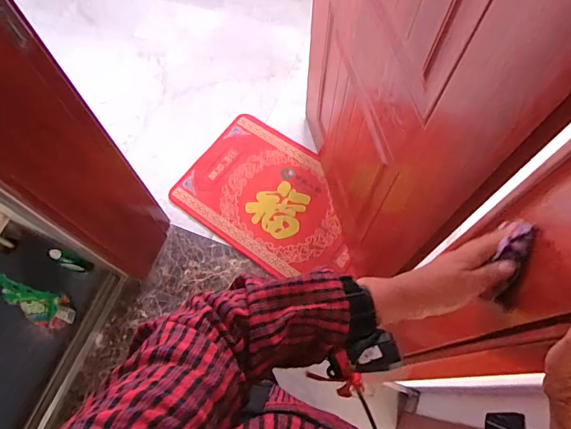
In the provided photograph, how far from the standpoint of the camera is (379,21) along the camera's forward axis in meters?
0.782

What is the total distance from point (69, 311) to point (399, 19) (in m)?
1.290

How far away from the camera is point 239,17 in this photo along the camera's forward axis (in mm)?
1903

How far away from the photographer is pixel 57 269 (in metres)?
1.306

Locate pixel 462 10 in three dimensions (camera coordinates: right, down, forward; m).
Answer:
(0.221, -0.256, 0.533)

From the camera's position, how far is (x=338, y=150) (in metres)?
1.285

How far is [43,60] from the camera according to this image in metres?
0.750

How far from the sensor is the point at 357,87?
100.2 centimetres

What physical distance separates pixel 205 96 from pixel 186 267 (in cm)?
73.5

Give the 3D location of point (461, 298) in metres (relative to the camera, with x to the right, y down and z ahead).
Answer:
(0.180, 0.087, 0.439)

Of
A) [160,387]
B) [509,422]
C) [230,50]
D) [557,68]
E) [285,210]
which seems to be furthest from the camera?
[230,50]

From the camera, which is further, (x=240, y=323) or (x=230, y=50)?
(x=230, y=50)

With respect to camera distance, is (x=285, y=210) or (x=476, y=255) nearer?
(x=476, y=255)

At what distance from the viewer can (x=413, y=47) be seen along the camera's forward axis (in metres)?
0.689

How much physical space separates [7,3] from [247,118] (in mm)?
1077

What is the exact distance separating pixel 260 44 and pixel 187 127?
54.2cm

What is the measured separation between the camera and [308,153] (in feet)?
5.221

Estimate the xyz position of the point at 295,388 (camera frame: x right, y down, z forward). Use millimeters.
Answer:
(28, 545, 1282)

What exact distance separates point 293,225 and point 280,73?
2.434 ft

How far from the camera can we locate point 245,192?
154.1 centimetres

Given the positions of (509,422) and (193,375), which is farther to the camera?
(509,422)

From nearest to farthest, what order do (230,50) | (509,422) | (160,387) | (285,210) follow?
(160,387) → (509,422) → (285,210) → (230,50)

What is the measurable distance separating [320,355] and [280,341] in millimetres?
60
